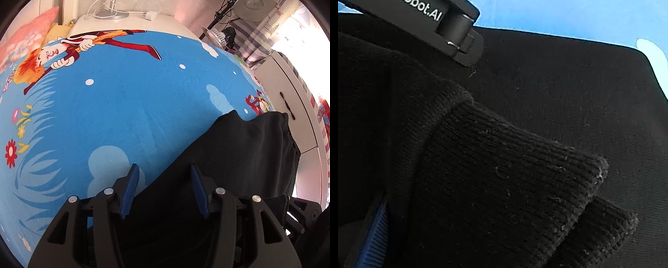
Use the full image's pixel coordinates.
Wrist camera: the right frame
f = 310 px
From the lens, the ribbed cuffs @ x=497, y=194 is about 7.9 centimetres away.
Looking through the camera, the point at x=610, y=189 is about 15.0 centimetres away.
Along the camera's viewing axis, the point at x=492, y=83 is 16.1 centimetres out.
The distance of the ribbed cuffs @ x=497, y=194 from the point at x=548, y=88 is about 10.0 centimetres.
The distance between the lens and the point at x=493, y=87 is 16.1 centimetres.
Depth comparison of the point at x=548, y=88 and the point at x=382, y=163: the farther is the point at x=548, y=88.
From the lens, the point at x=534, y=61 is about 16.9 centimetres away.
